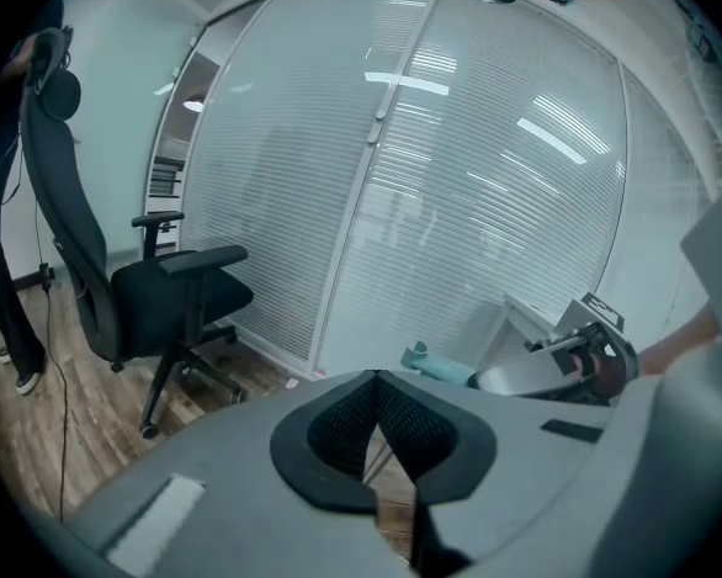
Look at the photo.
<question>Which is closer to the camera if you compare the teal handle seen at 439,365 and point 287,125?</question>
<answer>the teal handle seen at 439,365</answer>
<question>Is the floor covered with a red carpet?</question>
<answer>No, it looks like wood.</answer>
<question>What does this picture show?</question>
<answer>A fisheye view from a gripper shows a black office chair on a wood-look floor beside glass partitions with blinds, with a person partly visible at the left edge and a teal object held by another gripper at the right.</answer>
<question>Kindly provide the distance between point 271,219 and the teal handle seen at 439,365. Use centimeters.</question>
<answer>about 82.3 cm</answer>
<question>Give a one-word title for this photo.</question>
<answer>Office</answer>
